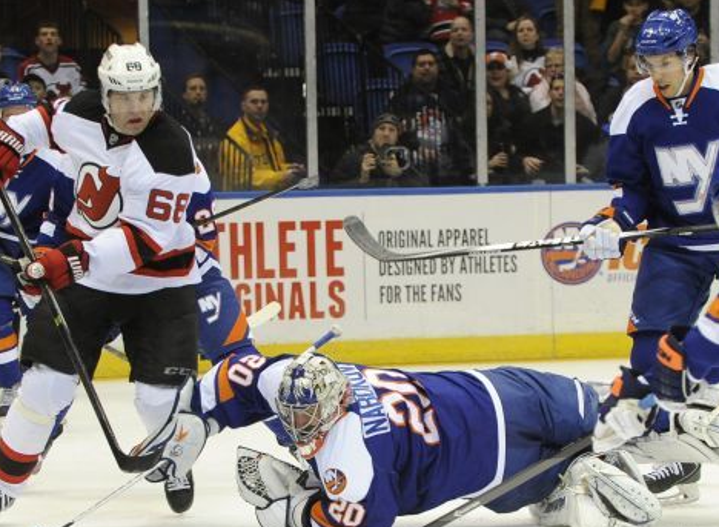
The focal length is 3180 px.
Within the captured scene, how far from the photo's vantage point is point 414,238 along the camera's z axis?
1419cm

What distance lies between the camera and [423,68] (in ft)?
48.1

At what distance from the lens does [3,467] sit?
26.8ft

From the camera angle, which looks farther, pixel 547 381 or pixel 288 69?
pixel 288 69

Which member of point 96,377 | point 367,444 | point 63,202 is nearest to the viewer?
point 367,444

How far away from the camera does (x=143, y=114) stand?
26.2 ft

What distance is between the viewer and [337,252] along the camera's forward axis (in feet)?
46.2

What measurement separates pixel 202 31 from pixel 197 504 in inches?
239

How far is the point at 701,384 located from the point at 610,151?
257 centimetres

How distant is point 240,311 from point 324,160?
4.78 meters

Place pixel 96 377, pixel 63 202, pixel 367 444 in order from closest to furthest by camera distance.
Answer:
pixel 367 444 < pixel 63 202 < pixel 96 377

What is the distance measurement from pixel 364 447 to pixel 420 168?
7424 millimetres

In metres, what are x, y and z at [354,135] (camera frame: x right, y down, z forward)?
(-0.02, -0.58, 14.60)

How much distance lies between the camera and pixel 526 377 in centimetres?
782

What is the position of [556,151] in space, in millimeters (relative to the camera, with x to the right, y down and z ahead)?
(919, -522, 14806)

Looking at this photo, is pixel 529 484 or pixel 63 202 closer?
pixel 529 484

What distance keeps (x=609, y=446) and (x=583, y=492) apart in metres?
0.42

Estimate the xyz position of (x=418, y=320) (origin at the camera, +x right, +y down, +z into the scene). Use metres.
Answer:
(0.26, 0.25, 14.19)

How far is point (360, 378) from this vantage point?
7450mm

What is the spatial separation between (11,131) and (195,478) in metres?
1.47

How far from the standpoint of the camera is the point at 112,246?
25.9 ft

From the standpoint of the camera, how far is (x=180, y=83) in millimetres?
14397

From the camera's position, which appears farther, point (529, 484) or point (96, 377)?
point (96, 377)
